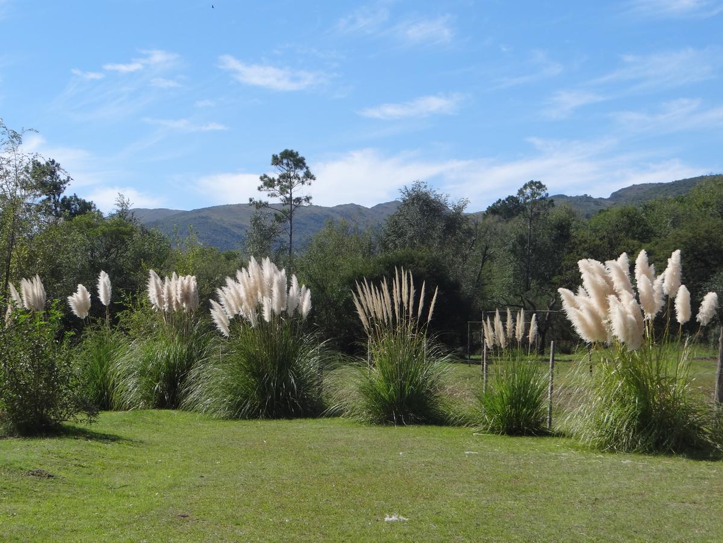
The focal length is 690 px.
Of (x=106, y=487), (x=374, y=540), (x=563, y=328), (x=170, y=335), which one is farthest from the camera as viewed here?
(x=563, y=328)

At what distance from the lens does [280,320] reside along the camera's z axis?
485 inches

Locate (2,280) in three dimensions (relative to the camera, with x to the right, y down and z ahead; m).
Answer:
(-9.58, 0.23, 18.45)

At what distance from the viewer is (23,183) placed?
65.3 feet

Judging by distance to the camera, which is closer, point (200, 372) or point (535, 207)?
point (200, 372)

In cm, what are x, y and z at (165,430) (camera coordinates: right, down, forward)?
(-279, 226, 984)

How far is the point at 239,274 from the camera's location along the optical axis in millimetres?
12164

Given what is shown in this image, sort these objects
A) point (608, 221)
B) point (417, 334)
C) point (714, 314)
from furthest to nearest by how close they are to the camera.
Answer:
point (608, 221) > point (417, 334) > point (714, 314)

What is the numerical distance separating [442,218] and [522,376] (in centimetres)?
3299

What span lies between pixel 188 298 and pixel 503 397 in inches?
273

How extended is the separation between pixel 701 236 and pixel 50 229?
1032 inches

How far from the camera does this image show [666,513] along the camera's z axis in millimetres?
5297

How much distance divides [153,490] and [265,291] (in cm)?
603

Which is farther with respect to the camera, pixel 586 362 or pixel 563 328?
pixel 563 328

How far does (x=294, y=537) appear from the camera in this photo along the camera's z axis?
15.4 ft

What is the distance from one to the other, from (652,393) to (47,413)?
703cm

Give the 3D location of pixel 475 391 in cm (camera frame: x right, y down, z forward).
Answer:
(168, 177, 1018)

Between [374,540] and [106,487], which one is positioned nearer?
[374,540]

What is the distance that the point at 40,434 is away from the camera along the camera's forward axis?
8109 mm

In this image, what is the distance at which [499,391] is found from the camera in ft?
30.7

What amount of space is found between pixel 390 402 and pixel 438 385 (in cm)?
87

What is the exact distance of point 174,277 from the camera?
1372 cm

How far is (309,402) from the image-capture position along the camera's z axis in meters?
11.8
